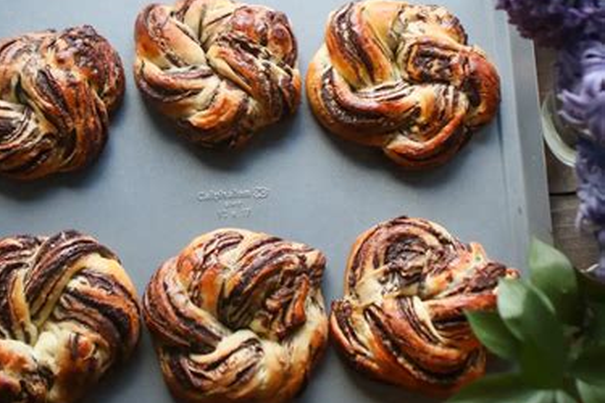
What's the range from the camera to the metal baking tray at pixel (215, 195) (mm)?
Roughly 1166 mm.
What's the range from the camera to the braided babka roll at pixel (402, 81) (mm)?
Roughly 1163 mm.
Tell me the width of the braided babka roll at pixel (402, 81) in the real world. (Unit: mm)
130 mm wide.
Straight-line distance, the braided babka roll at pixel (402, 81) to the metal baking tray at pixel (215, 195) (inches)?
That's roughly 6.1 in.
